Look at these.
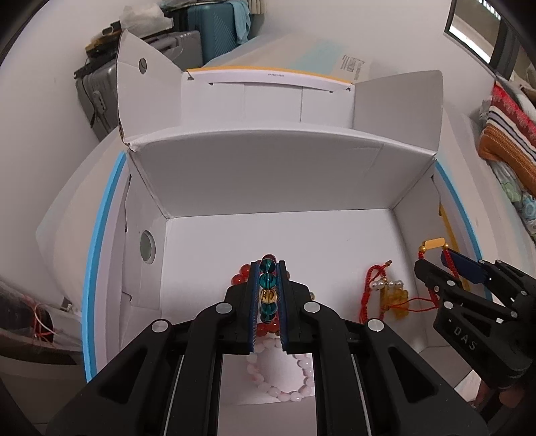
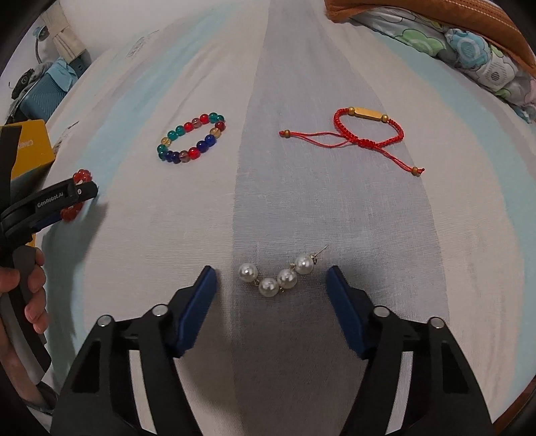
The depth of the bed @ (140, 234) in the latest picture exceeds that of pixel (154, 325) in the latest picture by 7.8 centimeters.
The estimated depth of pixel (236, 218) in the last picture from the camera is 13.6 centimeters.
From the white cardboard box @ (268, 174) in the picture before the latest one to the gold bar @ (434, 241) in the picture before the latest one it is 17.5 centimeters.
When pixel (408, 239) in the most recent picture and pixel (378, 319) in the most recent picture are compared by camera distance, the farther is pixel (408, 239) in the most recent picture.
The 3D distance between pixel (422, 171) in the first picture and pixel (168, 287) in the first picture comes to 33.4 centimeters.
